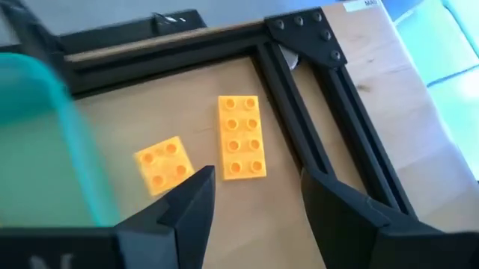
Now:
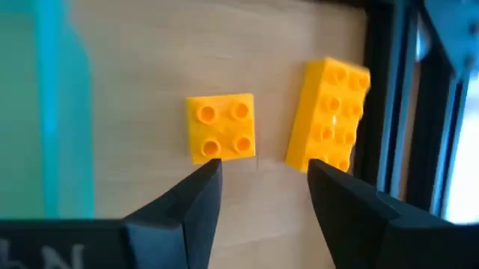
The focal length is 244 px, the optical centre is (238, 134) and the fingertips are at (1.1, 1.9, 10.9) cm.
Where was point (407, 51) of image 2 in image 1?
[282, 67]
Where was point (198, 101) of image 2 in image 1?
[141, 153]
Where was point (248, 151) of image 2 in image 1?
[186, 173]
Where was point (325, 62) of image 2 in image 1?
[218, 99]
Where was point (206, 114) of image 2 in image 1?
[147, 159]
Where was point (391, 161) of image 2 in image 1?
[314, 149]
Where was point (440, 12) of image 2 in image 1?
[290, 36]
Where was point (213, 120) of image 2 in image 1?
[153, 161]
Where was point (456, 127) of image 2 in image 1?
[356, 100]
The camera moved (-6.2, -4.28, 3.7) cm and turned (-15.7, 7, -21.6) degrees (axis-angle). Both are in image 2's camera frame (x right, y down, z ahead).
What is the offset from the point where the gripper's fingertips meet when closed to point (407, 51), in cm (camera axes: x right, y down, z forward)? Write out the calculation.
Same point in image 1: (282, 67)
Lens distortion: small
Without the rotation = (282, 67) rotated by (15.7, -7, 21.6) degrees = (292, 10)
Disparity in x = 292 - 407 = -115 px
Pixels from centre = 292 - 238 = 54 px
Depth = (focal length * move right - pixels from centre * move ahead) / disparity = (244 * (-6.2) - 54 * 3.7) / (-115) = (-1512.8 - 199.8) / (-115) = -1712.6 / (-115) = 14.9 cm
Right of the camera ≈ 10.5 cm
Down from the camera ≈ -5.1 cm
From the fingertips = (right, down, depth) - fingertips = (10.5, -5.1, 14.9) - (1.1, 1.9, 10.9) = (9.4, -7.0, 4.0) cm
Between the fingers? no
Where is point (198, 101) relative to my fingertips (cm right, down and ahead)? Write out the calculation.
Same point in image 1: (141, 153)
Lens distortion: small
Without the rotation = (141, 153) rotated by (15.7, -7, 21.6) degrees = (113, 39)
Disparity in x = 113 - 198 = -85 px
Pixels from centre = 113 - 238 = -125 px
Depth = (focal length * move right - pixels from centre * move ahead) / disparity = (244 * (-6.2) - (-125) * 3.7) / (-85) = (-1512.8 - (-462.5)) / (-85) = -1050.3 / (-85) = 12.4 cm
Right of the camera = (x - centre x) * depth / focal length = (198 - 238) * 12.4 / 244 = -2.0 cm
Down from the camera = (y - centre y) * depth / focal length = (101 - 134) * 12.4 / 244 = -1.7 cm
From the fingertips = (right, down, depth) - fingertips = (-2.0, -1.7, 12.4) - (1.1, 1.9, 10.9) = (-3.1, -3.6, 1.5) cm
Between the fingers? no
